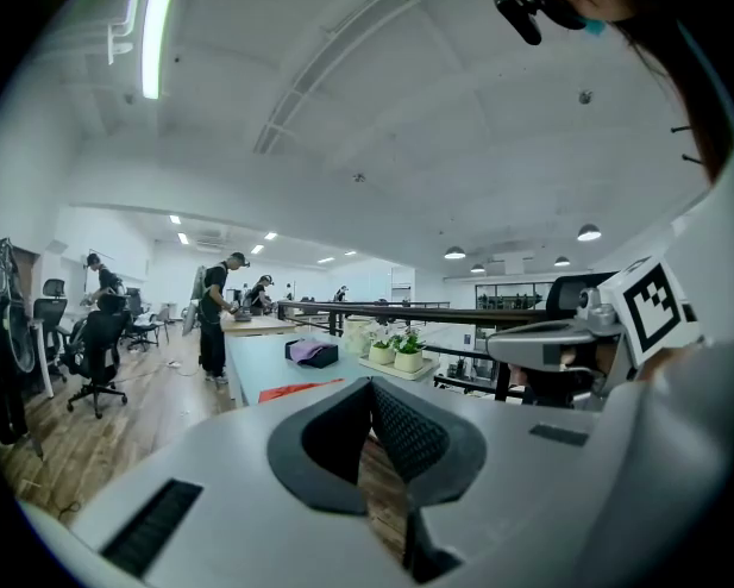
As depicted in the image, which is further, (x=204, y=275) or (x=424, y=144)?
(x=424, y=144)

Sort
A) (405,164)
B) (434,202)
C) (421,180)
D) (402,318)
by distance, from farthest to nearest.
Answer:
(434,202)
(421,180)
(405,164)
(402,318)

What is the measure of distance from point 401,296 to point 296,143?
4.790 metres

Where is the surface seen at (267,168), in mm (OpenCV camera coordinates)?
(-1595, -2000, 2285)

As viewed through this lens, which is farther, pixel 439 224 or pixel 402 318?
pixel 439 224

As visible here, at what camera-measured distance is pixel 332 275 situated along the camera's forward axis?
590.5 centimetres

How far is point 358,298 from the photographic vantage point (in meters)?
5.822

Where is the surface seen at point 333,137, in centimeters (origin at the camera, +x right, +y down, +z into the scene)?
(-50.8, -239.6, 219.2)

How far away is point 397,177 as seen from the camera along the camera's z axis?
10.123 ft

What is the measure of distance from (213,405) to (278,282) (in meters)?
4.599

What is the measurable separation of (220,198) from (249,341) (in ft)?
7.279

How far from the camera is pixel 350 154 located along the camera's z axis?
2.532m

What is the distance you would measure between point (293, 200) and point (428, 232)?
12.956 feet

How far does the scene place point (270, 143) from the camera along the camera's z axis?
2.024 meters

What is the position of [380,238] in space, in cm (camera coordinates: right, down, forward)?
(29.9, -126.3, 397.3)

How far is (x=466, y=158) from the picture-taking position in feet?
7.891

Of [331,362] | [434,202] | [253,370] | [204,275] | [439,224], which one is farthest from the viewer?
[439,224]

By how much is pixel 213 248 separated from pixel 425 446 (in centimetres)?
677.0

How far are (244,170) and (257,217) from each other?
0.774 meters

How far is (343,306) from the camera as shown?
5.035ft

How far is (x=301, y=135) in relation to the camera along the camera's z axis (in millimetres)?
2086

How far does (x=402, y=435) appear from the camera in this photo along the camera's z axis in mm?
75
